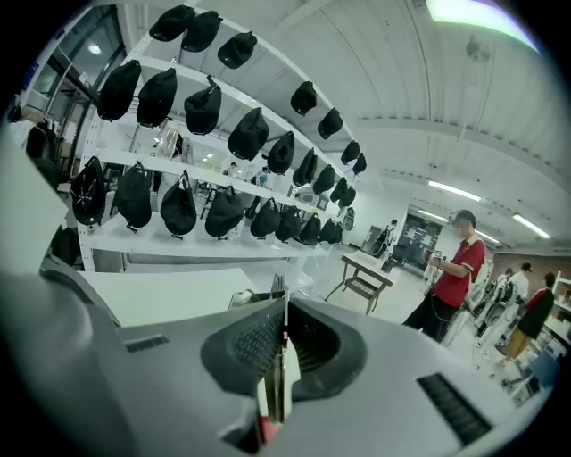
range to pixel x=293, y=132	70.6 cm.
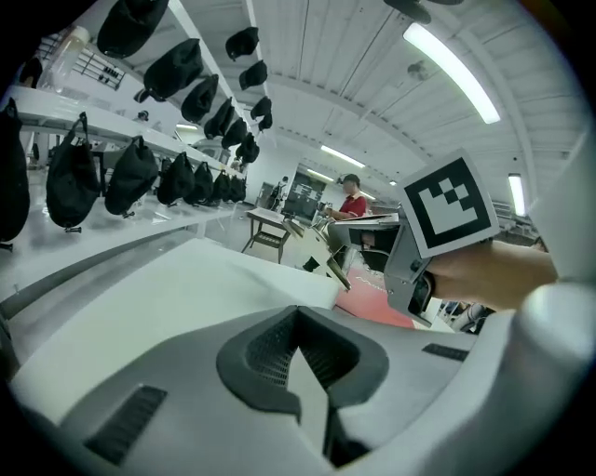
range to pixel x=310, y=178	457.3 cm.
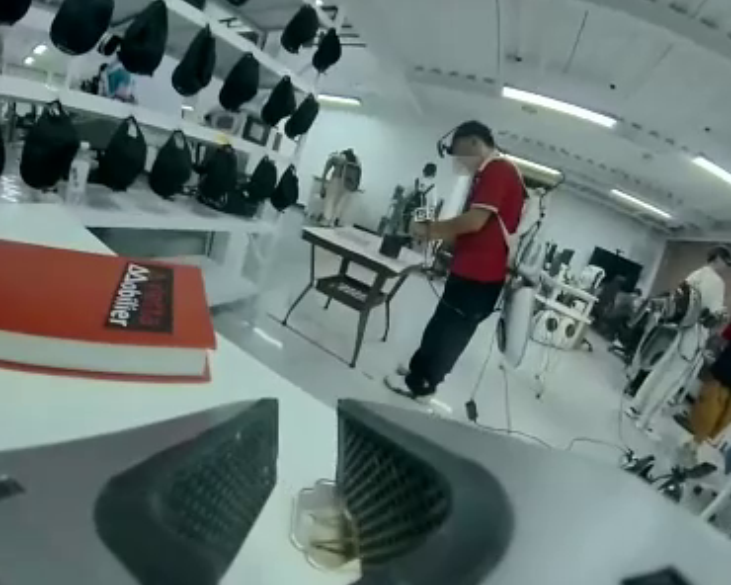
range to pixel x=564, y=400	233.7 cm.
